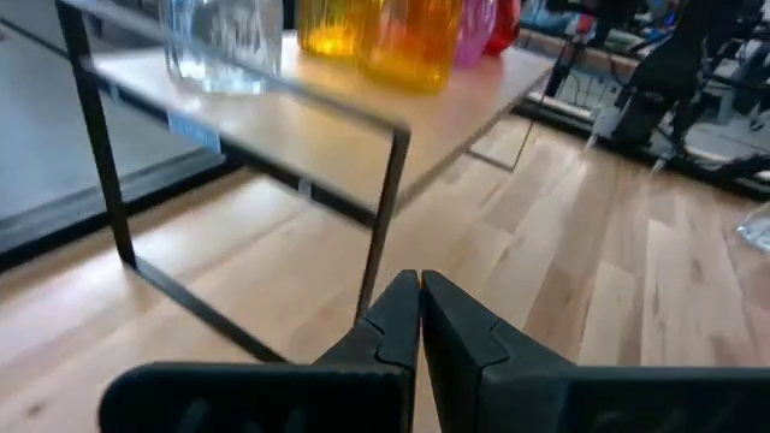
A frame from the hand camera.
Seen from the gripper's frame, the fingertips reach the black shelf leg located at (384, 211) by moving 0.01 m left, 0.01 m up and 0.04 m forward.
